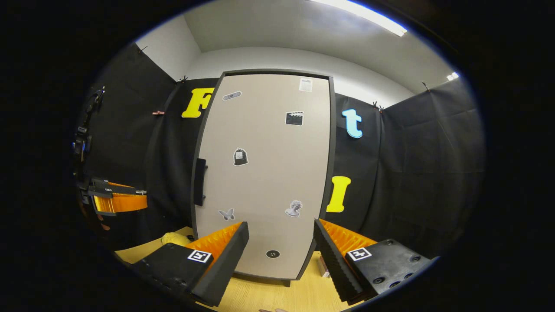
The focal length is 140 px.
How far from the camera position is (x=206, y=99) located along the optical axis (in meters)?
0.831

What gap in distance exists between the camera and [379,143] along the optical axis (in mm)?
875

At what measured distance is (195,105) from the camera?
820mm

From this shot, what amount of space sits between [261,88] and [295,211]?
37.9 centimetres

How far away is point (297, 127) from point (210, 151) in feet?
0.758

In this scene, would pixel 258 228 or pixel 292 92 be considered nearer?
pixel 258 228

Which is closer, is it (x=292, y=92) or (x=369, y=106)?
(x=292, y=92)

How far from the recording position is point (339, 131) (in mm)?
864

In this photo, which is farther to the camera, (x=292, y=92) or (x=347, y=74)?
(x=347, y=74)

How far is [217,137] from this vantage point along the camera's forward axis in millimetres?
337

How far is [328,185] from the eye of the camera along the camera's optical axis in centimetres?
29.5

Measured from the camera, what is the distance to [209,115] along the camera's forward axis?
1.165ft

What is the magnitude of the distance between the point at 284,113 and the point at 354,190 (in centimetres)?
79.7

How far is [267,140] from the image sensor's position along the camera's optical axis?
0.322 meters

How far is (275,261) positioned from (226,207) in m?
0.215

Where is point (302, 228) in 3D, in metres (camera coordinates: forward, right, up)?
(0.287, 0.055, -0.183)

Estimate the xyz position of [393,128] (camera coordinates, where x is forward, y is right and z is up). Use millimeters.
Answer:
(778, 870, 267)
